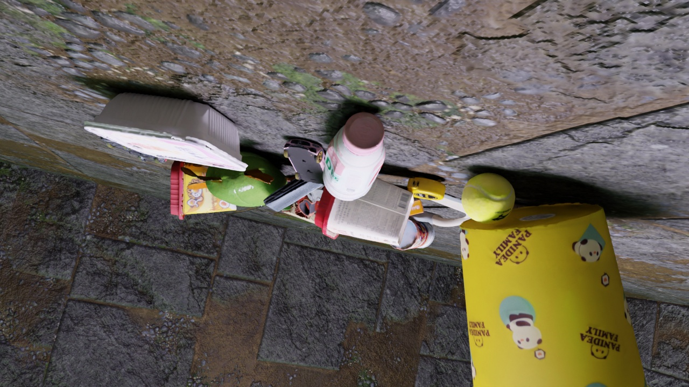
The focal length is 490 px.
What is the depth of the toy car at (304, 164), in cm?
71.4
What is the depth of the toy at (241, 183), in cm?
85.6
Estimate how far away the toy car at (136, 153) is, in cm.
84.3
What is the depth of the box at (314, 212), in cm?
113.0
